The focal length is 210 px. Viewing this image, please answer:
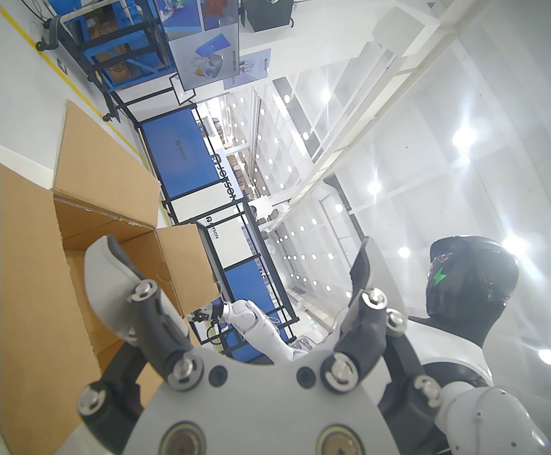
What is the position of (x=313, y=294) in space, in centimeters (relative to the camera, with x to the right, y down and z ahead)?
(164.8, 209.7, 679.9)

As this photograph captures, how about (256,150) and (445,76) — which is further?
(256,150)

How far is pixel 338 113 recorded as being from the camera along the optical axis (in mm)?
4594

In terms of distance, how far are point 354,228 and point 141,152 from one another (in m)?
5.30

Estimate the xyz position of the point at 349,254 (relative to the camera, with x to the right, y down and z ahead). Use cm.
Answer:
(251.4, 69.2, 596.5)

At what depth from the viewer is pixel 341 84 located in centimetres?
434.5

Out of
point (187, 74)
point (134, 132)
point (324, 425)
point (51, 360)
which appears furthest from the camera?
point (134, 132)

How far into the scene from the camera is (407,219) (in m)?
4.46

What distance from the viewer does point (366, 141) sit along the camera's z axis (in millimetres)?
4950

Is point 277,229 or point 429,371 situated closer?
point 429,371

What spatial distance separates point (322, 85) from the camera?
4.53 meters

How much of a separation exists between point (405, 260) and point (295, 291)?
3280mm

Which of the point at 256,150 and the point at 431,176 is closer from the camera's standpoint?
the point at 431,176

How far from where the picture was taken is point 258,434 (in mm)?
46

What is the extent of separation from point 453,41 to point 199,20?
5.12 m

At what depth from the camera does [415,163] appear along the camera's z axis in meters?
4.11

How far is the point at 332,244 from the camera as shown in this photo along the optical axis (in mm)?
6467

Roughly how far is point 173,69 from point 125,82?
668 mm

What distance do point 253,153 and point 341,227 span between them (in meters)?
3.48

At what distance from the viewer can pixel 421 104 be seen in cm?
397.0

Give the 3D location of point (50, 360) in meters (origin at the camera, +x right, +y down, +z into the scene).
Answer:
(-0.152, 0.093, 0.132)

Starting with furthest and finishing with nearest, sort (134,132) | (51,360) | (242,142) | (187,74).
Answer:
(242,142) → (134,132) → (187,74) → (51,360)

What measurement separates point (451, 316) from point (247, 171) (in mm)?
6329
